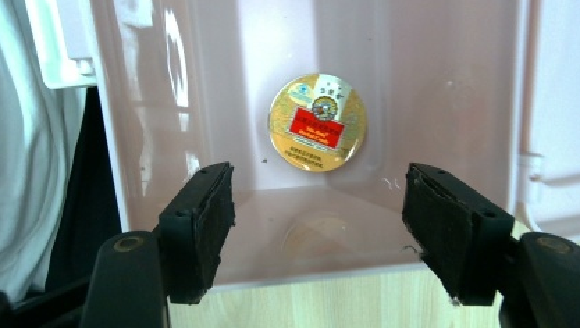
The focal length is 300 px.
The tin near (x=317, y=123) appears at a camera distance of 21.3 cm.
The image puts the spot at (x=35, y=196) at a depth of 26.8 cm.
Relative to the camera, the spot at (x=419, y=223) sits at a depth of 9.0 cm.
Looking through the camera, the spot at (x=162, y=121) is about 22.9 cm away.
The spot at (x=288, y=77) is at a depth of 23.0 cm.
